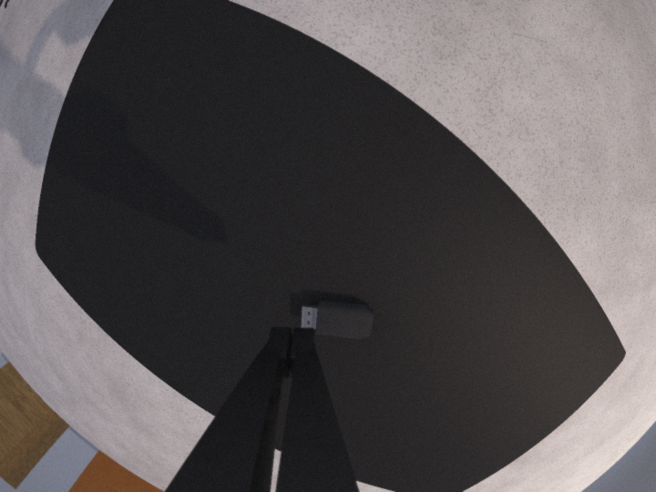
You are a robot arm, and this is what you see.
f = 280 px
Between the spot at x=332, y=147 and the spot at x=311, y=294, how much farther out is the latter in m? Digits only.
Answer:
0.024
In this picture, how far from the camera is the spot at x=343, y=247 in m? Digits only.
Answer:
0.150
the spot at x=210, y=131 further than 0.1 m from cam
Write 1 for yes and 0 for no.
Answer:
1
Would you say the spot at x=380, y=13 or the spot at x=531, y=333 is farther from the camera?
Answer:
spot at x=531, y=333
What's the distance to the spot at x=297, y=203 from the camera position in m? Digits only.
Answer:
0.146
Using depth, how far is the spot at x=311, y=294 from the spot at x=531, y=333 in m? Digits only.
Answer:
0.155
